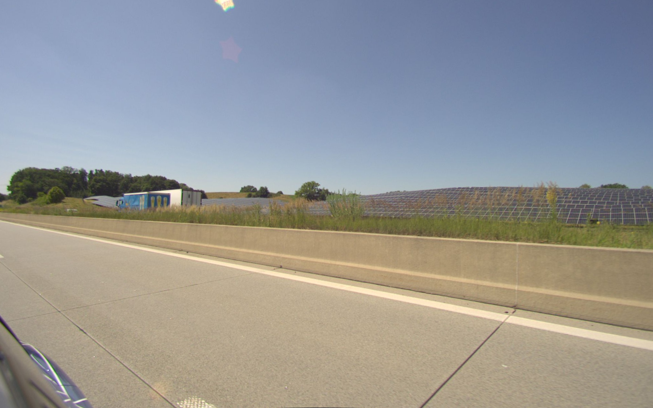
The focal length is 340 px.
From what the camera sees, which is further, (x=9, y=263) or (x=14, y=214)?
(x=14, y=214)

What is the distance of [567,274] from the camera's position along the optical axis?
14.7ft

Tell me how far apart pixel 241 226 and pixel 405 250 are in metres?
5.22

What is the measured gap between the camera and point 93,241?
51.3ft

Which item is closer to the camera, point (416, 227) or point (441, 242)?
point (441, 242)

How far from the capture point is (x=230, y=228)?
9.74 meters

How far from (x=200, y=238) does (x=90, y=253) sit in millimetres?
3803

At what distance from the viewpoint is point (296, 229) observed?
26.7ft

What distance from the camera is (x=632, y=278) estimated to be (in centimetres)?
407

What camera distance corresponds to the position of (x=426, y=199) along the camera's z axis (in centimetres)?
633

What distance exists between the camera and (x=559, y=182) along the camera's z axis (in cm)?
497

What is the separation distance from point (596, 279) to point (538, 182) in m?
1.50

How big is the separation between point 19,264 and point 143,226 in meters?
4.66

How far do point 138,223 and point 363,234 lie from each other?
1123 centimetres

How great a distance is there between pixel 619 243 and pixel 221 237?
8.81 metres

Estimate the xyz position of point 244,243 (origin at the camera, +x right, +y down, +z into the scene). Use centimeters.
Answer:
(-208, 108, 919)

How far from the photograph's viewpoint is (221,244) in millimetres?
9931

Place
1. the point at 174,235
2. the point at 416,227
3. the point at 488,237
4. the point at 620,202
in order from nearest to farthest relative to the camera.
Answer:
the point at 488,237, the point at 416,227, the point at 174,235, the point at 620,202

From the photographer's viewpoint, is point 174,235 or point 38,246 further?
point 38,246

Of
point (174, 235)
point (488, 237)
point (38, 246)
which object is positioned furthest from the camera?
point (38, 246)

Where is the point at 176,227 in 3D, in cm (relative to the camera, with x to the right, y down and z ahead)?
(-507, 85, 1186)

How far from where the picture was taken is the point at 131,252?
11.3 meters

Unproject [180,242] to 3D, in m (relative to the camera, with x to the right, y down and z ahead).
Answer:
(-4.82, 1.30, 11.57)
